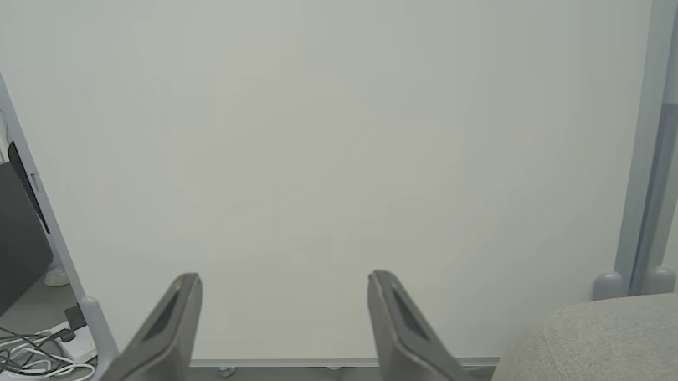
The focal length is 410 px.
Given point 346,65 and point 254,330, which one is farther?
point 254,330

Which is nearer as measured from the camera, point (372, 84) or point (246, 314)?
point (372, 84)

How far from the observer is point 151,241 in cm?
68.7

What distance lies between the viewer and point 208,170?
63.8 centimetres

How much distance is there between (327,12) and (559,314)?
443 mm

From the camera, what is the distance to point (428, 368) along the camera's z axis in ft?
0.257

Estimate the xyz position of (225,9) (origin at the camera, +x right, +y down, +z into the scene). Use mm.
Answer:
(-155, -246, 555)

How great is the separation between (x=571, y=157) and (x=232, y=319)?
0.600 m

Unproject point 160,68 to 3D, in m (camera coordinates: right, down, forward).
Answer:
(-0.263, -0.181, 0.584)

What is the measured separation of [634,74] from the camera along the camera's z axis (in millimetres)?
577

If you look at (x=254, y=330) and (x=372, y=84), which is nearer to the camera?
(x=372, y=84)

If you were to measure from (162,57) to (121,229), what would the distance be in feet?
1.017

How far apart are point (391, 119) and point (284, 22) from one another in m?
0.198

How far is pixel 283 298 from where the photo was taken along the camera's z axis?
71.6 centimetres

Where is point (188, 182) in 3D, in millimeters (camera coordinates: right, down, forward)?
(-246, -14, 647)

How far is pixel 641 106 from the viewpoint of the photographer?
1.935 feet

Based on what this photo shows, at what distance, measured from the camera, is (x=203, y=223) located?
671mm

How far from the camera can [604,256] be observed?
2.183ft

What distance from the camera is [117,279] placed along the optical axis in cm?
71.9

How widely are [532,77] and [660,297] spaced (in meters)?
0.296

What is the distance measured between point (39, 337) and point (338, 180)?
3.274 ft
